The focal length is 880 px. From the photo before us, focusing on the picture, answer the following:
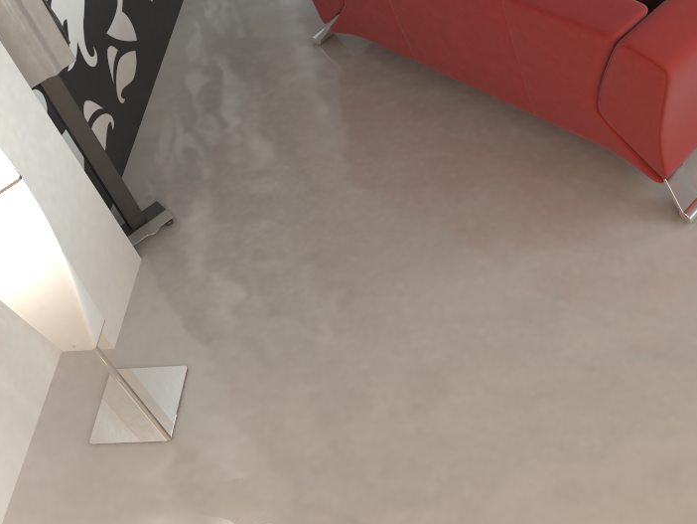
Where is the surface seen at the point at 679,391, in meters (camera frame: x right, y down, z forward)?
(0.98, 0.38, 2.53)

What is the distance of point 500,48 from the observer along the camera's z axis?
2.94 meters

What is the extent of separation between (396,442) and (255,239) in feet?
3.41

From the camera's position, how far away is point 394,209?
325 centimetres

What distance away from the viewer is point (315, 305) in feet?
10.00

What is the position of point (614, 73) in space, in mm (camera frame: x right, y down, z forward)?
(793, -564, 2587)

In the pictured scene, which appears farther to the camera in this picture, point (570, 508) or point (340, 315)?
point (340, 315)

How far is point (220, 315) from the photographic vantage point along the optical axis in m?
3.11

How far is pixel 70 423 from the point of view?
9.74 feet

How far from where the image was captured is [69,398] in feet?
9.97

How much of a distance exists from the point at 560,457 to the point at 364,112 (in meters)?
1.72

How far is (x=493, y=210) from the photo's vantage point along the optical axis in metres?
3.14

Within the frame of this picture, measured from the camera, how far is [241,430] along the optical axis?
2800 millimetres

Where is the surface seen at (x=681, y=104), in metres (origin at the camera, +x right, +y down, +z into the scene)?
(1.02, -0.48, 2.65)

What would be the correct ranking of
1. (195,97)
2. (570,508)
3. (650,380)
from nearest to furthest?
(570,508) → (650,380) → (195,97)

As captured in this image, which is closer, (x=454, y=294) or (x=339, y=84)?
(x=454, y=294)

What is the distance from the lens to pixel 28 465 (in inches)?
114

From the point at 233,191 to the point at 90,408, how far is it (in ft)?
3.29

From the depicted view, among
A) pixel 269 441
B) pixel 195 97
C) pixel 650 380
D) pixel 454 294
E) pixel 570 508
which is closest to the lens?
pixel 570 508

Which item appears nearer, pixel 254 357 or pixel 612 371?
pixel 612 371

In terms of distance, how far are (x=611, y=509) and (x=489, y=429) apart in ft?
1.38

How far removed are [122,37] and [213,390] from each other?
5.58ft

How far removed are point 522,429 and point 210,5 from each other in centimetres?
278
